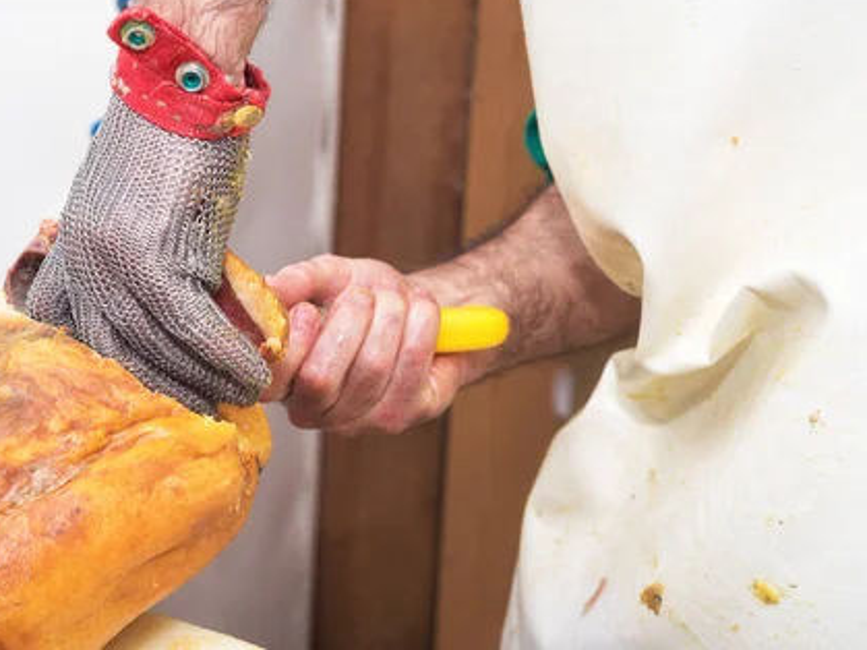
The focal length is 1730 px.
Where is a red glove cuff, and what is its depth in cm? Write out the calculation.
Pixel: (181, 81)
Edge pixels: (108, 34), (255, 125)
Size in pixels = sqrt((255 - 108)^2 + (125 - 34)^2) = 173 px
Real size ≈ 8.6 cm
Depth = focal length * real size / size in pixels = 1730 * 8.6 / 173 = 86.0 cm
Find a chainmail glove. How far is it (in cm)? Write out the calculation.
Pixel: (158, 230)
Edge pixels: (150, 15), (162, 392)
Size in pixels = sqrt((162 - 150)^2 + (392 - 15)^2) = 377 px
Real size ≈ 18.7 cm
Depth = focal length * real size / size in pixels = 1730 * 18.7 / 377 = 85.8 cm
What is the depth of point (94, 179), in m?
0.873
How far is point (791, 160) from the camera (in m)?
0.871
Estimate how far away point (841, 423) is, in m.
0.835
